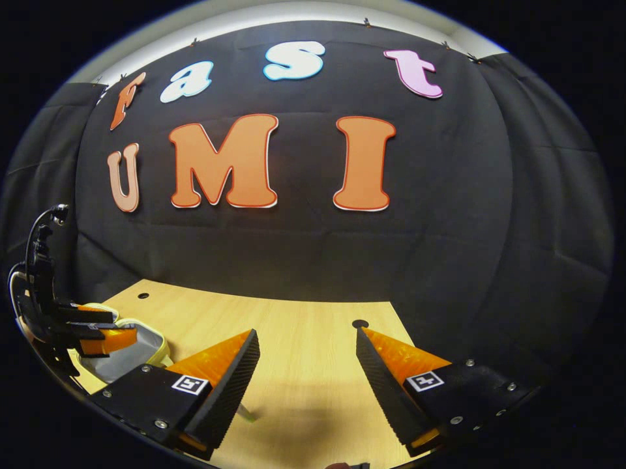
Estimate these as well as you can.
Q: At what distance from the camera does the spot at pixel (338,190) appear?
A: 564 mm
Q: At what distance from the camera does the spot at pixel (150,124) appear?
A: 467 mm
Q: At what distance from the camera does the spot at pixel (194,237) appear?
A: 630 mm
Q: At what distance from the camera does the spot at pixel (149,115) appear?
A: 455 mm
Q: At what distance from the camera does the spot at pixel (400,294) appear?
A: 699 mm
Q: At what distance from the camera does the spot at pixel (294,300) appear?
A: 718 mm
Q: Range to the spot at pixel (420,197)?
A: 570 mm
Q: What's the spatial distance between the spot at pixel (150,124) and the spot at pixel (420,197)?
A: 952 mm
